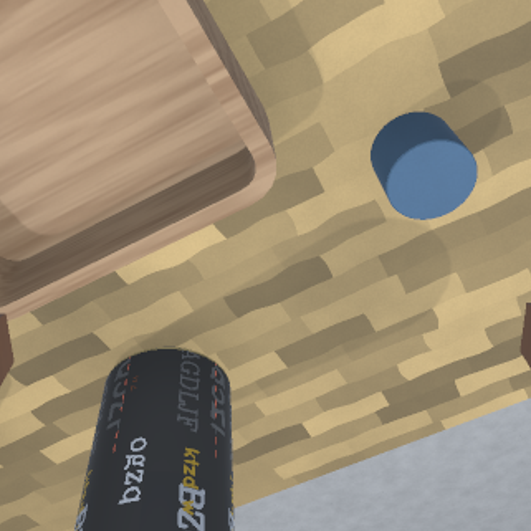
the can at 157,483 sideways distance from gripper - 1.3 in left
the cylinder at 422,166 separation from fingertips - 3.8 in
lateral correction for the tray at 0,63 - Left
